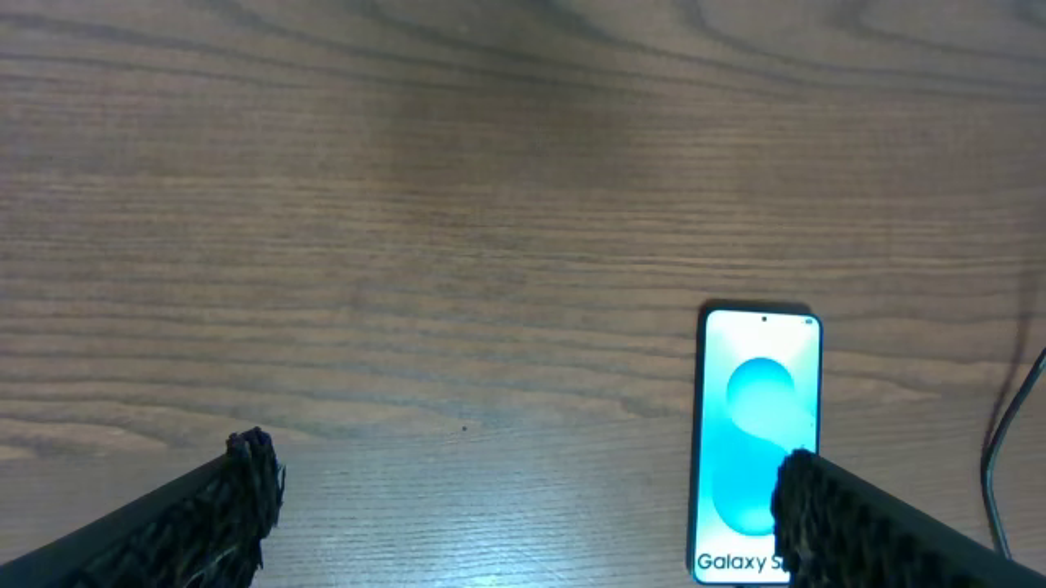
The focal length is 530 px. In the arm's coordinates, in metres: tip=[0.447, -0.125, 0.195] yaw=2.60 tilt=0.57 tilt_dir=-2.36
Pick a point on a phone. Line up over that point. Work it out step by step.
Phone: at (757, 383)
Going straight down, the gripper lands at: (466, 388)
Offset right in the image ≈ 0.167 m
Offset up in the image ≈ 0.004 m
Image right, in the arm's axes = (cos(yaw), sin(yaw)) = (cos(2.60), sin(2.60)) = (-0.857, 0.516)
Image up, in the arm's axes = (-sin(yaw), cos(yaw)) = (-0.516, -0.857)
Move = offset right * image right + offset up * image up = 0.167 * (-0.857, 0.516) + 0.004 * (-0.516, -0.857) = (-0.145, 0.083) m
Target = tip + move = (0.447, -0.125) + (-0.145, 0.083) = (0.302, -0.042) m
Length of the move = sqrt((-0.145)^2 + 0.083^2) = 0.167 m
Lined up already (within 0.02 m)? 0.167 >= 0.02, so no
